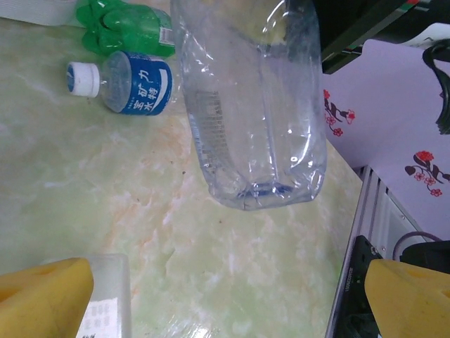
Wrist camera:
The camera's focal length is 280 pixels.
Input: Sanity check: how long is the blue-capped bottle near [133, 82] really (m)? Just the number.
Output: 0.104
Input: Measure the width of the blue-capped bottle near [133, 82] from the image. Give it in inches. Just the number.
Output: 2.3
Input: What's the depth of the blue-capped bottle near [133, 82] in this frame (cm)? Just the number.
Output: 26.2
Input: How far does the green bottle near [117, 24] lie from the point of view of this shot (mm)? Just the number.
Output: 275
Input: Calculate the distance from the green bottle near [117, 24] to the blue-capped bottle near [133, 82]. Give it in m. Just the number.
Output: 0.067
